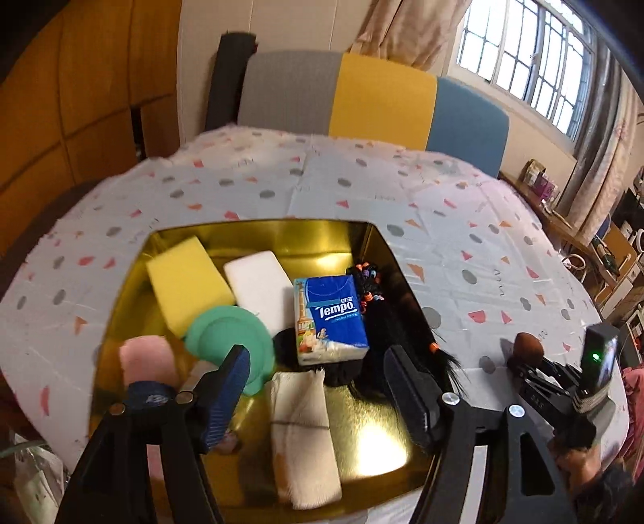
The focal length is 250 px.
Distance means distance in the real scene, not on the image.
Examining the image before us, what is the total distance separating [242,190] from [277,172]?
10.2 centimetres

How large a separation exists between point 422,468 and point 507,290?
33.5 cm

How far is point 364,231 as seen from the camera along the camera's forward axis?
0.298 m

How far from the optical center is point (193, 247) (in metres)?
0.248

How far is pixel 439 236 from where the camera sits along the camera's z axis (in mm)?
405

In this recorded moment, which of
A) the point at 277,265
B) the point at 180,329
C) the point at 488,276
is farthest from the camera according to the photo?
the point at 488,276

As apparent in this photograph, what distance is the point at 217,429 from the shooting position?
71 millimetres

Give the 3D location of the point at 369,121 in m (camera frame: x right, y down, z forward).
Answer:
(0.200, -0.603, 0.774)

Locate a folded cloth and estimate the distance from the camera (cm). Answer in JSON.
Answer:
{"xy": [302, 427], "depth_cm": 15.3}

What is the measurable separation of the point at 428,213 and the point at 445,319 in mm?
269

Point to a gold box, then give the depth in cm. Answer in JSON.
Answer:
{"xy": [374, 439], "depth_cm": 17.4}

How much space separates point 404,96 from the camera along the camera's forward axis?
27.24 inches

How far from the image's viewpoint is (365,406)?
194 millimetres

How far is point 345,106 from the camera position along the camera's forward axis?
750 millimetres

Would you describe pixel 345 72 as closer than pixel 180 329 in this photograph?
No

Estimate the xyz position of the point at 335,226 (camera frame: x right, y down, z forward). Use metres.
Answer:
(0.023, -0.065, 0.290)

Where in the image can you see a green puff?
[230,339]

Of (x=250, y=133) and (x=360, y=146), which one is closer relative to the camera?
(x=250, y=133)

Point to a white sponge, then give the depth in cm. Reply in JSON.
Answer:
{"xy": [262, 286], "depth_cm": 23.7}

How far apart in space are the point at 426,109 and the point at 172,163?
2.910 feet

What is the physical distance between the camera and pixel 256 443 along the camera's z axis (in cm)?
16.3

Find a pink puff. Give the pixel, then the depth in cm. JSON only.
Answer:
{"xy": [147, 363], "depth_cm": 15.9}

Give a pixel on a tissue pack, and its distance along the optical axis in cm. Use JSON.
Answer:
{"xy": [330, 319], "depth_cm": 18.9}
